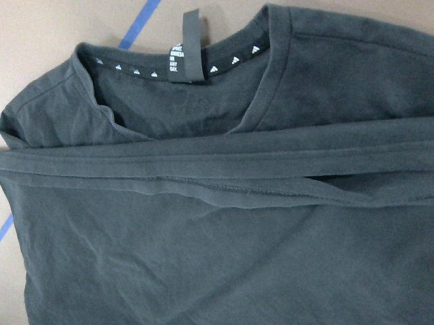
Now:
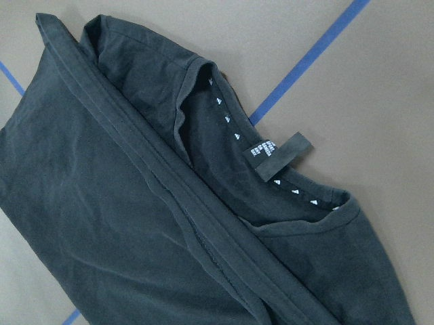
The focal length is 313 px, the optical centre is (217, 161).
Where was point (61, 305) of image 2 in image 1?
out of view
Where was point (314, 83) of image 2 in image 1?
out of view
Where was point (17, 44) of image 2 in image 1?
out of view
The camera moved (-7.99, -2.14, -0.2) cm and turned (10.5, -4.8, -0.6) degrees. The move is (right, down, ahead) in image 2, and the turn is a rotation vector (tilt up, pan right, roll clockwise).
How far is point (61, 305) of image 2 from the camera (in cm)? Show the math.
Match in image 1: out of view, so can't triangulate
Depth ≈ 47.4 cm
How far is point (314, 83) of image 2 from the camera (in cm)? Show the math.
Match in image 1: out of view, so can't triangulate
Depth ≈ 27.6 cm
